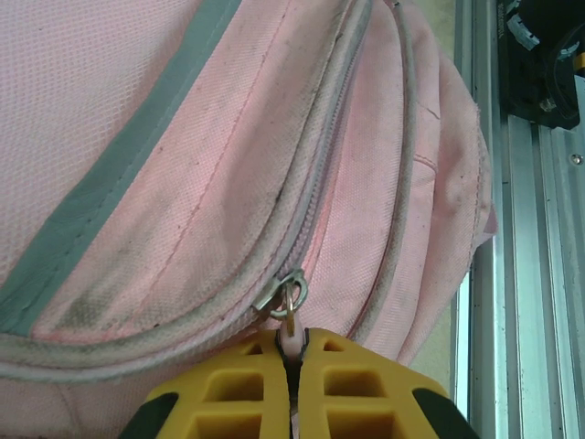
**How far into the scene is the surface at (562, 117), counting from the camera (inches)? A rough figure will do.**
12

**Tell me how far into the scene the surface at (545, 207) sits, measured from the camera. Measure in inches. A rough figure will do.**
11

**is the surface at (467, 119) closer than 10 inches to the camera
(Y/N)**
Y.

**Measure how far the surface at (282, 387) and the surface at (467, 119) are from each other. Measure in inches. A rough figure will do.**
6

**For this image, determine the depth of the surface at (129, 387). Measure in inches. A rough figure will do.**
3

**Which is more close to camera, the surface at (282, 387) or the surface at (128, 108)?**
surface at (282, 387)

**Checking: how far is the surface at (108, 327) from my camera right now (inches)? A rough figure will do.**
3

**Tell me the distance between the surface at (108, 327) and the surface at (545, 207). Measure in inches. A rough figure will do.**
12

